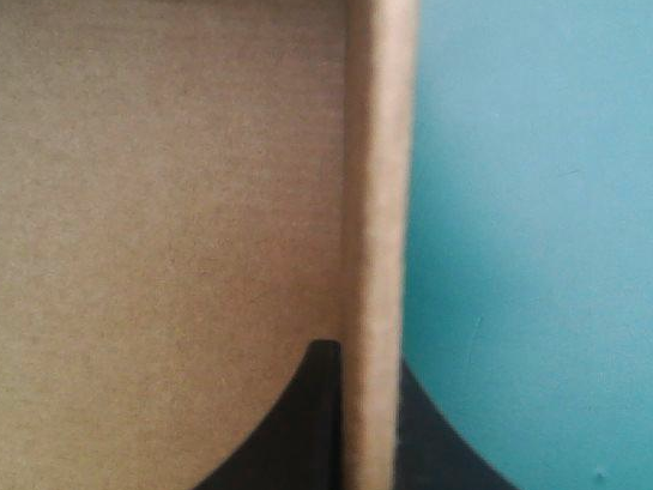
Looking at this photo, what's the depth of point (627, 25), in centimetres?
19.1 cm

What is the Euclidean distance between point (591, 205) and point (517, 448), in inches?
3.5 in

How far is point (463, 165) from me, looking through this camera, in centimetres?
20.3 cm

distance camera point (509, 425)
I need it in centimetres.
21.0 cm

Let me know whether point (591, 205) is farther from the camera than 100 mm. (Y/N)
Y

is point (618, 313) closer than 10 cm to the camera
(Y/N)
N

